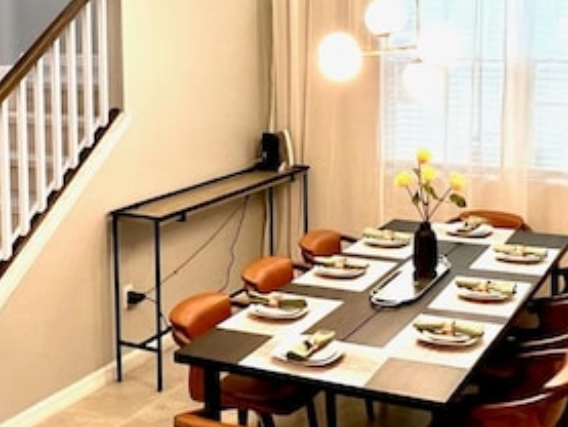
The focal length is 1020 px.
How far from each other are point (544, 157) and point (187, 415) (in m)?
3.43

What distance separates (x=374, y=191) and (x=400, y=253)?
1.70m

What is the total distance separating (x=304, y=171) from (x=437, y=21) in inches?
50.6

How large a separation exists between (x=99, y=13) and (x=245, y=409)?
7.58ft

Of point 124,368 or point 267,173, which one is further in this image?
point 267,173

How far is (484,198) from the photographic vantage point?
6.11m

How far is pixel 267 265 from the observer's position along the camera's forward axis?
4552mm

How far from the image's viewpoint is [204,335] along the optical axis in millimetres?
3690

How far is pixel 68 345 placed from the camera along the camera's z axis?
504cm

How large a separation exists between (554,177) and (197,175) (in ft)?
6.82

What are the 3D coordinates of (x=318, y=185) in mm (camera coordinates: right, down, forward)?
(228, -182, 6668)

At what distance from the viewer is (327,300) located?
13.3 ft

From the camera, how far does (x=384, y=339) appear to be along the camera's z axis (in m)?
3.60

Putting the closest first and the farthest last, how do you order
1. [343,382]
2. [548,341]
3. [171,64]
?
1. [343,382]
2. [548,341]
3. [171,64]

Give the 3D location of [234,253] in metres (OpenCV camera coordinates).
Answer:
(-0.31, 0.25, 6.53)

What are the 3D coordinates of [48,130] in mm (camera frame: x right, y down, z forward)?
(-1362, -481, 5890)

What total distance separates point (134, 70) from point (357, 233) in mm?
1978

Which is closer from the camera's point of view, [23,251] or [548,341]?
[548,341]

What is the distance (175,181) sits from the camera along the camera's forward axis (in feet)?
19.0

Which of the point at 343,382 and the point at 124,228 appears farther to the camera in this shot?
the point at 124,228

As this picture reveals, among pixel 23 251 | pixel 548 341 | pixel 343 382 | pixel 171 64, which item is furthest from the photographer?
pixel 171 64

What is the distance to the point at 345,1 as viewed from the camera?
6360 millimetres

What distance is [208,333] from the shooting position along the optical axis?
3.70 m
